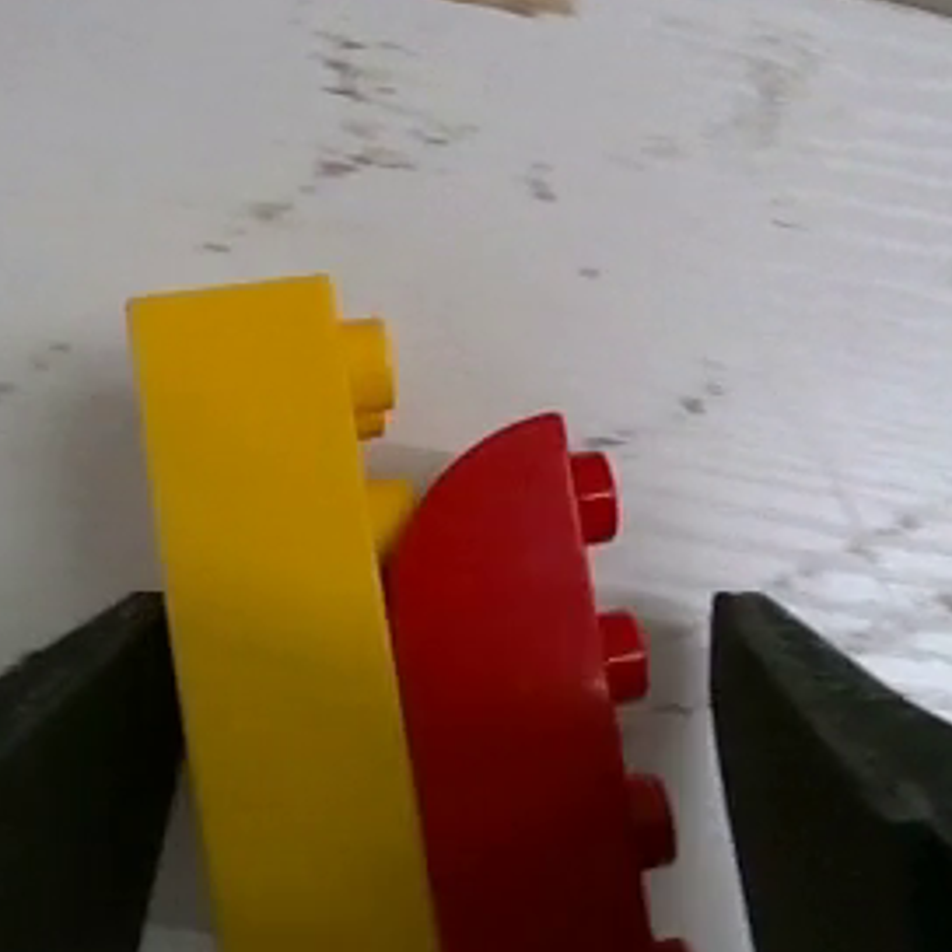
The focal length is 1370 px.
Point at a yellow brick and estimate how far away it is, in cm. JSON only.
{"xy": [260, 390], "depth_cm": 12.5}
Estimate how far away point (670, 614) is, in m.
0.160
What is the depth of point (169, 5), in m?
0.165
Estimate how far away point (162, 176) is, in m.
0.162
